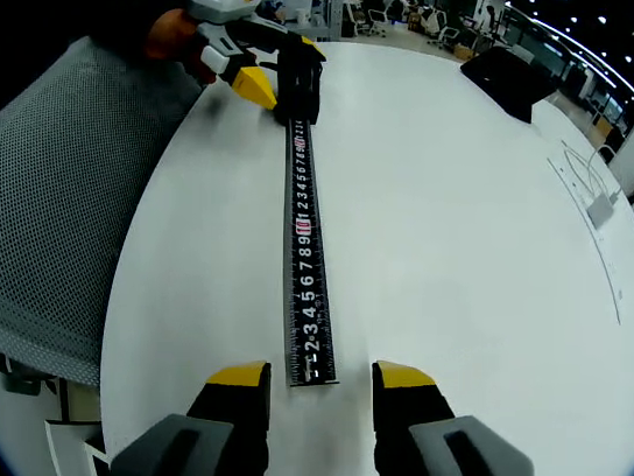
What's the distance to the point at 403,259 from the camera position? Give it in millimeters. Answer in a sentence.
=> In this image, the depth of the point at 403,259 is roughly 171 mm.
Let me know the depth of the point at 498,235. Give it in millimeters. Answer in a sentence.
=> From where the picture was taken, the point at 498,235 is about 185 mm away.
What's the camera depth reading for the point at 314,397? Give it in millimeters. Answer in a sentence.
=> The camera sees the point at 314,397 at a depth of 123 mm.
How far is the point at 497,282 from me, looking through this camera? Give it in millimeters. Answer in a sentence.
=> The depth at the point at 497,282 is 160 mm.
